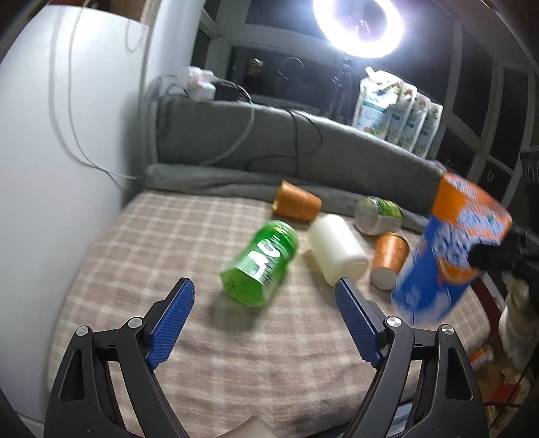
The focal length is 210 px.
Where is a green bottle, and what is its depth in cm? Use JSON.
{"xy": [261, 263], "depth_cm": 22.6}
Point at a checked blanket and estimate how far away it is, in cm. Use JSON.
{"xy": [141, 243], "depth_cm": 28.6}
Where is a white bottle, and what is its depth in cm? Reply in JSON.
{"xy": [337, 249], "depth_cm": 27.5}
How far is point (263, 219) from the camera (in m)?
0.40
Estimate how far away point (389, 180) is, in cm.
47.3
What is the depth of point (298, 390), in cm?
16.1
